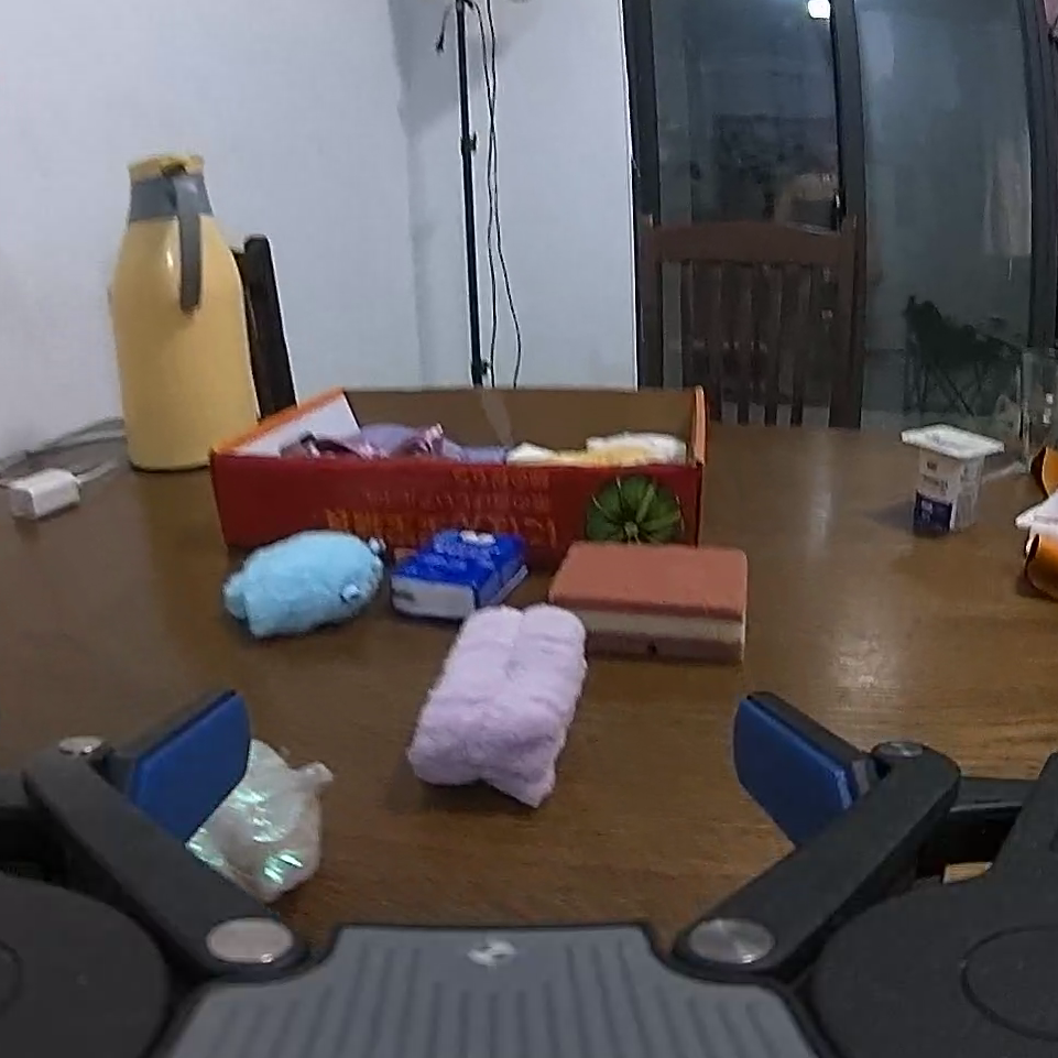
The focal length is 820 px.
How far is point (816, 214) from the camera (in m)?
2.009
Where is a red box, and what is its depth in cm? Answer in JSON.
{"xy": [460, 502], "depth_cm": 50.1}
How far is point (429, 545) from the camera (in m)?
0.480
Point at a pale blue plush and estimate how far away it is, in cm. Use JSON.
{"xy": [306, 585], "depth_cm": 42.8}
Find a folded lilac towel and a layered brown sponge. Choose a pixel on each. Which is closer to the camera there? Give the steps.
Folded lilac towel: pixel (503, 699), depth ≈ 30.0 cm
Layered brown sponge: pixel (651, 601), depth ≈ 38.9 cm
Compare the depths: 30.0 < 38.9
Closer to the camera: folded lilac towel
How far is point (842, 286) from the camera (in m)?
1.280
